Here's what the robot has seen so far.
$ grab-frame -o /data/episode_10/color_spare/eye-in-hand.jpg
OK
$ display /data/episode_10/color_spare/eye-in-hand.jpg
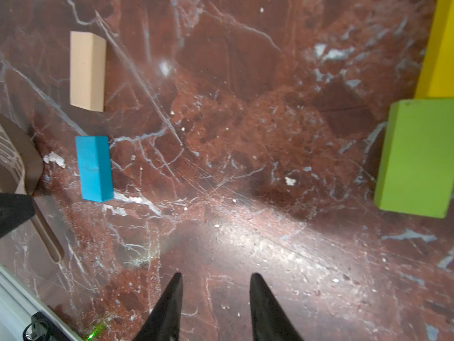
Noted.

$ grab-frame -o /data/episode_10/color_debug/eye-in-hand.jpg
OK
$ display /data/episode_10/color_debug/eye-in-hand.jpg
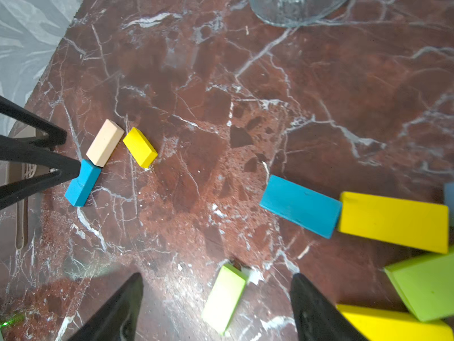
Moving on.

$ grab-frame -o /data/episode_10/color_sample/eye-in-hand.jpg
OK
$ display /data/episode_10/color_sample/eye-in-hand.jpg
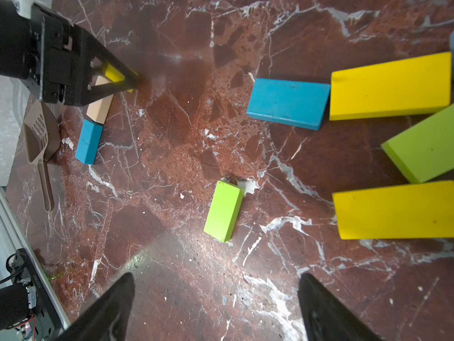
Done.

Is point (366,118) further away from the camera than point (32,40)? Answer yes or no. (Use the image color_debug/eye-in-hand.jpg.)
No.
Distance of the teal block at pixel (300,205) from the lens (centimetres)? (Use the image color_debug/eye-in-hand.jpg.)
16.7
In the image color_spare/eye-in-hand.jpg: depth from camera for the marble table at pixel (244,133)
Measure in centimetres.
13.5
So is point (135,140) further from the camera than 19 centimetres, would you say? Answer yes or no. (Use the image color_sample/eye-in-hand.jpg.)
Yes.
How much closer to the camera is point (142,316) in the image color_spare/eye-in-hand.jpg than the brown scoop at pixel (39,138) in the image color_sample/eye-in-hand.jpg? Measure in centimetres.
15.1
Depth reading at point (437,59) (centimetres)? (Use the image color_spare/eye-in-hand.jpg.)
8.9
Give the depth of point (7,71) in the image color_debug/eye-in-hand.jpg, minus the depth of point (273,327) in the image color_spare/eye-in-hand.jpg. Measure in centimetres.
31.4
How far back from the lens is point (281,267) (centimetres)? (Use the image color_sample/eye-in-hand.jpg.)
16.8
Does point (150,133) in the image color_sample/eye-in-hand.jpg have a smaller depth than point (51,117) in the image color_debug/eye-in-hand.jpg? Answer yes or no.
Yes.
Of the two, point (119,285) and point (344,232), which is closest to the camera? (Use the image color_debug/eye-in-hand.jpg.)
point (344,232)
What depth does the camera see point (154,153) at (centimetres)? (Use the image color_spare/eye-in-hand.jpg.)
16.5
